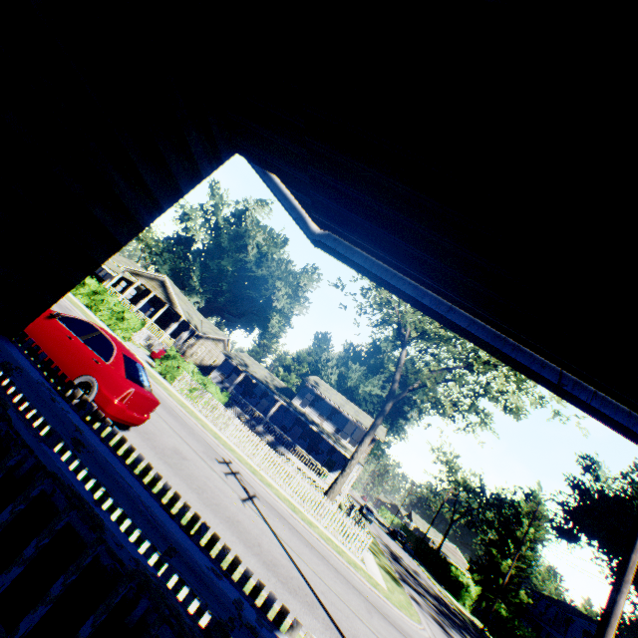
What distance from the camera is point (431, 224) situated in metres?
2.21

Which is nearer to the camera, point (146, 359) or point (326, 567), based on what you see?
point (326, 567)

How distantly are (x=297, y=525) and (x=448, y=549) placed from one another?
282 feet

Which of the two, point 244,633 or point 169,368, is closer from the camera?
point 244,633

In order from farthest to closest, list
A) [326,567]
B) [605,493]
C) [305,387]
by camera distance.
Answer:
[605,493], [305,387], [326,567]

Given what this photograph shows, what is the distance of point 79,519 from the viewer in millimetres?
4191

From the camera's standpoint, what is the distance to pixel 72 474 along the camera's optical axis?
1.91m

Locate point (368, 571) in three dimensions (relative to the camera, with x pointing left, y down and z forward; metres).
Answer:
(-2.40, 12.32, 15.55)

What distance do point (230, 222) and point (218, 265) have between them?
1139 cm

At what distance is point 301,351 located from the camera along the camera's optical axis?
56.9m

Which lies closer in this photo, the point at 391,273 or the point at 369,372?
the point at 391,273

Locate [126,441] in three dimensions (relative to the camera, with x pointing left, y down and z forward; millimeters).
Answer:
(2792, 1768, 4617)

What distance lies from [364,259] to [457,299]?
88 cm

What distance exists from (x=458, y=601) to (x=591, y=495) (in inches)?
1266

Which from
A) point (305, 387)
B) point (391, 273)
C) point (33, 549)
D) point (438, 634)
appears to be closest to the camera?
point (33, 549)

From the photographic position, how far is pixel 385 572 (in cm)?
1872

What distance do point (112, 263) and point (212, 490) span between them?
136ft

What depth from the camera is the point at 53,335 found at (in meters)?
8.28

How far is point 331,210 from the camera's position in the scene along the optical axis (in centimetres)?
282

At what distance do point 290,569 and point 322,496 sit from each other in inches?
375

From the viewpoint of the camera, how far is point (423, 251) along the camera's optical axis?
2.46 meters

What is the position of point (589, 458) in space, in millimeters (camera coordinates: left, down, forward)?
(-48997, 25175, 57750)

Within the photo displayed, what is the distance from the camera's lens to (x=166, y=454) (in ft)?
31.7
